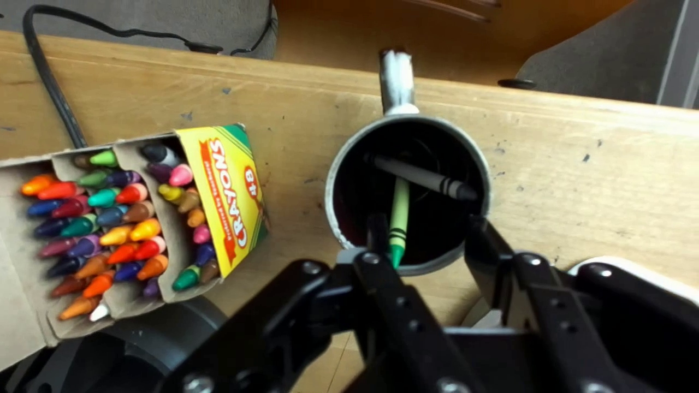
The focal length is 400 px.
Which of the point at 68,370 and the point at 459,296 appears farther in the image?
the point at 459,296

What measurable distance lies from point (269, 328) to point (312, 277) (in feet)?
0.077

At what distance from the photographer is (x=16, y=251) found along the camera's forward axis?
155mm

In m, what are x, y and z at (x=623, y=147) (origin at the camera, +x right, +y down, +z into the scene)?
(0.170, -0.032, 0.251)

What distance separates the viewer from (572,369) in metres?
0.073

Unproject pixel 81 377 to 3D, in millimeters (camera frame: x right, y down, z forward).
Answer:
(-158, 105, 234)

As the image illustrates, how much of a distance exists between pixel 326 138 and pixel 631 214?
0.665ft

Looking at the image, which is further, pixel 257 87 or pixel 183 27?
pixel 183 27

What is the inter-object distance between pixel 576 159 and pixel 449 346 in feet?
0.722

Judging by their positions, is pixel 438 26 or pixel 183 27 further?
pixel 183 27

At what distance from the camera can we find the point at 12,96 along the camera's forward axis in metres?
0.268

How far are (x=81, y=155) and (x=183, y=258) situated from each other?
62 mm

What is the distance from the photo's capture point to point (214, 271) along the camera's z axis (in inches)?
7.45

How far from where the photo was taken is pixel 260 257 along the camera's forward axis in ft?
0.924

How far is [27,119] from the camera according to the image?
0.888ft

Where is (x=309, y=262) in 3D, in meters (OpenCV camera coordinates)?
(-0.013, 0.019, 0.120)

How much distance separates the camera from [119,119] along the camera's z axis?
0.874 ft

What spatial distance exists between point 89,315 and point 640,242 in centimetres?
31.6

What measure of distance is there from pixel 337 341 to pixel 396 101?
19.2cm

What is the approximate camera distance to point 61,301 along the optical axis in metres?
0.167

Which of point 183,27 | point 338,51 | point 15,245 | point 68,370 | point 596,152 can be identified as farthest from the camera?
point 183,27

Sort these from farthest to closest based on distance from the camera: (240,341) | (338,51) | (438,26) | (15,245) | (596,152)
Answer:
1. (338,51)
2. (438,26)
3. (596,152)
4. (15,245)
5. (240,341)

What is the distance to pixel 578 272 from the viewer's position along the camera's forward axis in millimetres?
124
